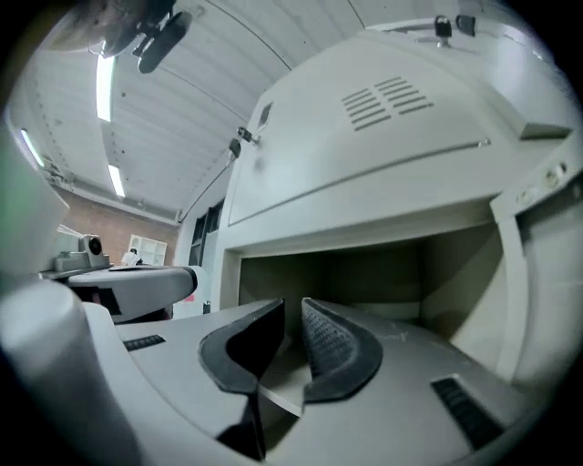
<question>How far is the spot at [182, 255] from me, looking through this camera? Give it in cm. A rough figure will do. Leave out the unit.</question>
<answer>293</answer>
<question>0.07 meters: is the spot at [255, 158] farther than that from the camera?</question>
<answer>yes</answer>
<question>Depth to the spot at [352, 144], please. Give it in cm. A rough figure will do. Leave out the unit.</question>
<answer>9</answer>
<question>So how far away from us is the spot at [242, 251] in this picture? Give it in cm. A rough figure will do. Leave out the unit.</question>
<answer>17</answer>
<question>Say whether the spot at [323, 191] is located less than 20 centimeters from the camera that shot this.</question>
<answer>yes</answer>
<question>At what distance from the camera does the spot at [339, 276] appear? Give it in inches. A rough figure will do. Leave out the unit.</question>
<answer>18</answer>
